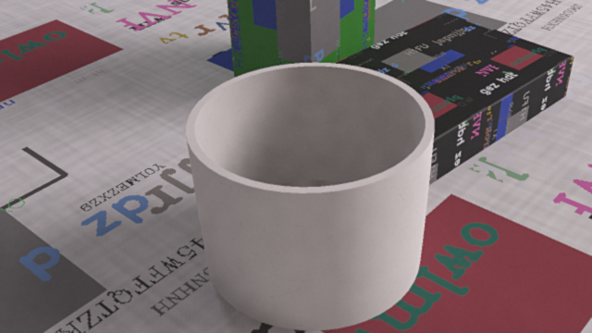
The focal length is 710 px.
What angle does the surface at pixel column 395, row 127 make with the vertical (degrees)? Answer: 0°
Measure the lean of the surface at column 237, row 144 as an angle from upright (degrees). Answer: 1°
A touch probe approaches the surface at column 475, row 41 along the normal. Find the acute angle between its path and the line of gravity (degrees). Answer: 0°
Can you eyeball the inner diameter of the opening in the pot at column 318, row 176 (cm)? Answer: 9.6 cm
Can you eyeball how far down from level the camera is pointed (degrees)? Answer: 35°
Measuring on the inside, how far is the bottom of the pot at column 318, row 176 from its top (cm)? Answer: 6.6 cm
